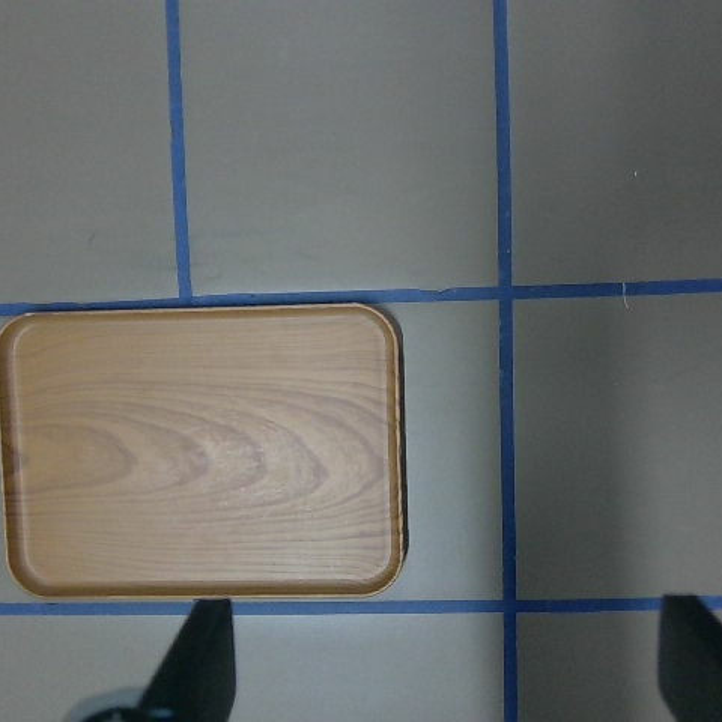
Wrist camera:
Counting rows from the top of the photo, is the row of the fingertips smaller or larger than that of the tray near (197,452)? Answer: larger
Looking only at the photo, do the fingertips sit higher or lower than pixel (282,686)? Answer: higher
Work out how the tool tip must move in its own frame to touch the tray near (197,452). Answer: left by 6.3 inches, then down by 2.0 inches, then forward by 14.7 inches
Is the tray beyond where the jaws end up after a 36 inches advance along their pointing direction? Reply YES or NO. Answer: NO
